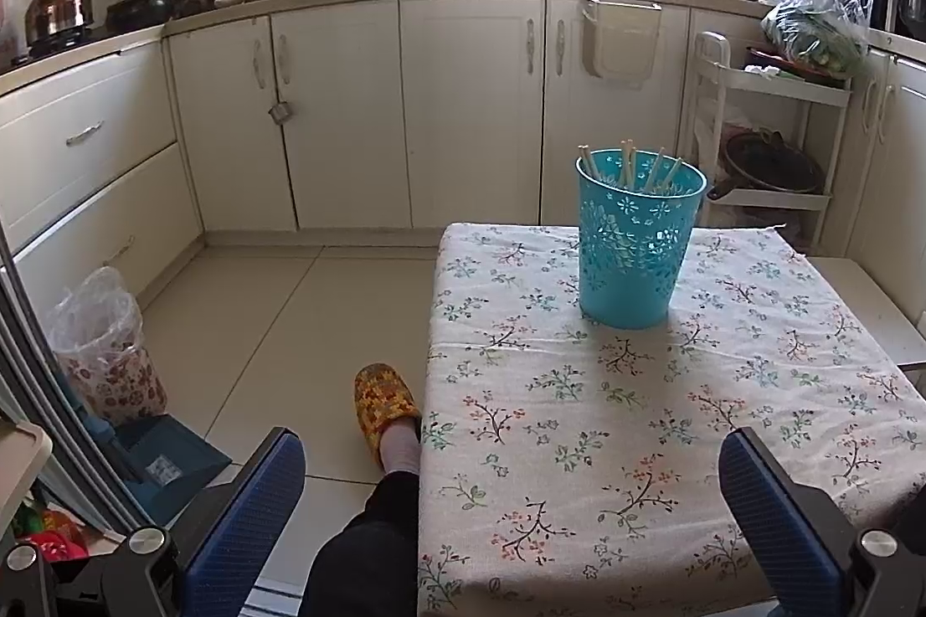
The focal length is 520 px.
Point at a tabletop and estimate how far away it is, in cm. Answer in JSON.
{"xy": [681, 465], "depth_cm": 37.8}
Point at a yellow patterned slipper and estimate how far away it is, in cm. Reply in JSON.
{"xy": [385, 402], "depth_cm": 83.6}
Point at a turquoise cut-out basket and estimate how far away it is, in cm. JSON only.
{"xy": [639, 239], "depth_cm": 46.8}
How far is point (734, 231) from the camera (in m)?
0.723
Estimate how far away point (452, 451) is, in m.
0.389
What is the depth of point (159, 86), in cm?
118.5
